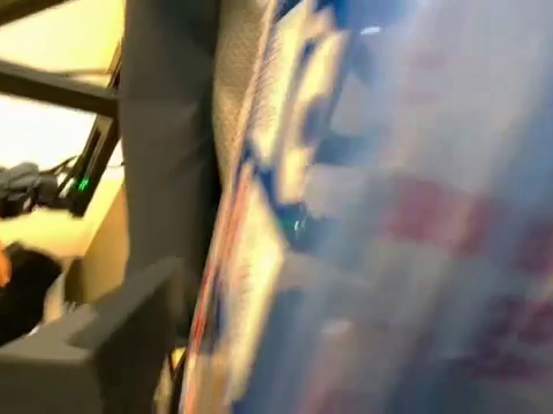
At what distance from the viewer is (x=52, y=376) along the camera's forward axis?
43 mm

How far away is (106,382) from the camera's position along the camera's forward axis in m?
0.054

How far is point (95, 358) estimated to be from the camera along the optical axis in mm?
53

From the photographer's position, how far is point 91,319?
0.209 ft
